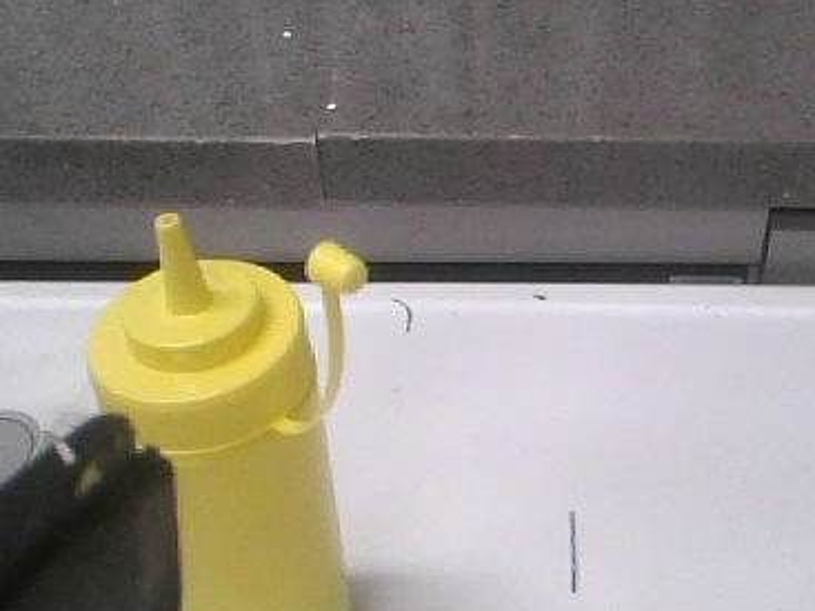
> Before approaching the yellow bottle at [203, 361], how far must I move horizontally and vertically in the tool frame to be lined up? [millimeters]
Go 81 mm to the left and 76 mm down.
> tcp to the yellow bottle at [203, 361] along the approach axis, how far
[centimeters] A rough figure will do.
Still 16 cm.
